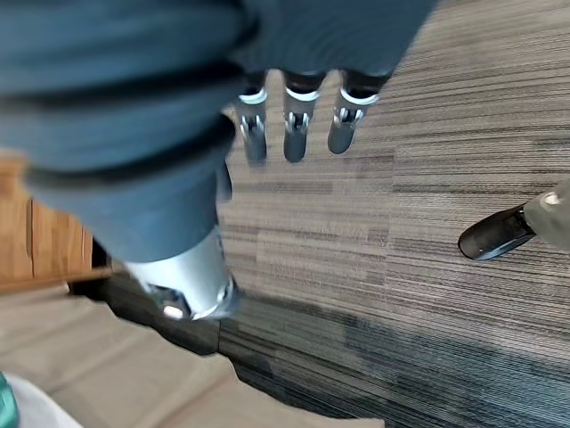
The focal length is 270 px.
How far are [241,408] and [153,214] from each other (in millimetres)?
415

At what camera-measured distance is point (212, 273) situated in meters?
0.14

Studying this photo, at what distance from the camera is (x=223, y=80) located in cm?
6.4

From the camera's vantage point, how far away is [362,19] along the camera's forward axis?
6.1 cm

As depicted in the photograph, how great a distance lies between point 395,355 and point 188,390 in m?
0.41

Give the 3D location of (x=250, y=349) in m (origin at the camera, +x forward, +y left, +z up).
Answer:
(0.783, 0.079, -0.365)

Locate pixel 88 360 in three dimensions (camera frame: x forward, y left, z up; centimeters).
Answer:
(51.7, 36.5, -26.2)

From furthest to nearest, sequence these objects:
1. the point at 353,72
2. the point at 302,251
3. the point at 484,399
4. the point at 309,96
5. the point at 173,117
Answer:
the point at 302,251 > the point at 484,399 > the point at 309,96 > the point at 353,72 > the point at 173,117

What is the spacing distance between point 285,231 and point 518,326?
498 millimetres

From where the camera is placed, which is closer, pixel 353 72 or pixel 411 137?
pixel 353 72

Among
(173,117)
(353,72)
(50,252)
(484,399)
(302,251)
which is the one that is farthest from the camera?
(50,252)

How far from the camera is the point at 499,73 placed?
0.47 m

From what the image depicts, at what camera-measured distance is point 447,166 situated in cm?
51.7

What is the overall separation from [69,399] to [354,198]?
627 millimetres

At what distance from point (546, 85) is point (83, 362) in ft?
3.14

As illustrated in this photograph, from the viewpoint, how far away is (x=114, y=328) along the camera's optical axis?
665 millimetres

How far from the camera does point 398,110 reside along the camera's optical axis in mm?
562

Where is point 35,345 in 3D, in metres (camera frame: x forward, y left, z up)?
(0.562, 0.513, -0.256)

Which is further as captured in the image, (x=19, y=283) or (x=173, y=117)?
(x=19, y=283)

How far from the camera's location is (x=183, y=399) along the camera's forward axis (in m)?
0.42

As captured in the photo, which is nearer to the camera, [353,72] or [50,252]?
[353,72]

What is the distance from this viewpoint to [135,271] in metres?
0.12

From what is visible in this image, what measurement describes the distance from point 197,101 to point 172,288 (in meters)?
0.10
